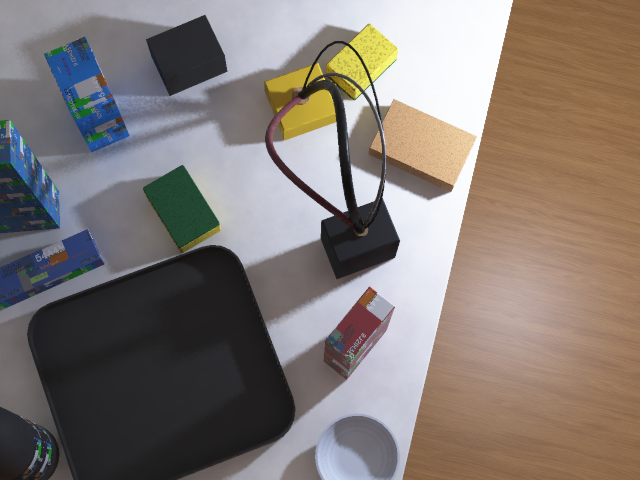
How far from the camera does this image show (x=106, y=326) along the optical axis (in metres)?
1.679

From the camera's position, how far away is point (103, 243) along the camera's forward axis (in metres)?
1.713

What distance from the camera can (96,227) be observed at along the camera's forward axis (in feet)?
5.639

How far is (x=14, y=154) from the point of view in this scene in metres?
1.455

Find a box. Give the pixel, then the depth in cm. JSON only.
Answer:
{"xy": [358, 332], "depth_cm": 150.8}

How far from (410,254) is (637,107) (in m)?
0.941

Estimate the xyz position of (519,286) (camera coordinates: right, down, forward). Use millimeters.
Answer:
(390, 91, 2347)

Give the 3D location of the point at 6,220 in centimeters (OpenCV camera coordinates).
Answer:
(-43.2, -2.7, 165.6)

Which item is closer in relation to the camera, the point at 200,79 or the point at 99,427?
the point at 99,427

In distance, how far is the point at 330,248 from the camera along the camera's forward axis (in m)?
1.635

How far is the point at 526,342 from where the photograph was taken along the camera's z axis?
2.319m

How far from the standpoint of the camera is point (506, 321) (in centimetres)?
232.9

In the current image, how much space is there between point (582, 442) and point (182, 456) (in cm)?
93.9

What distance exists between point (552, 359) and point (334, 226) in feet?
2.794

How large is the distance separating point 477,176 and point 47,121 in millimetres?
963

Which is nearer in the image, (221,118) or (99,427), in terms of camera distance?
(99,427)

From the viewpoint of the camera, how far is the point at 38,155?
174.5 centimetres
